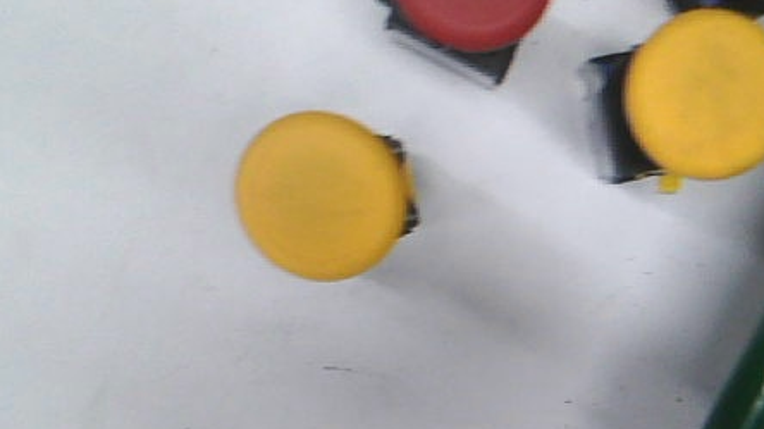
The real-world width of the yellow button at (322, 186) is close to 3.8 centimeters.
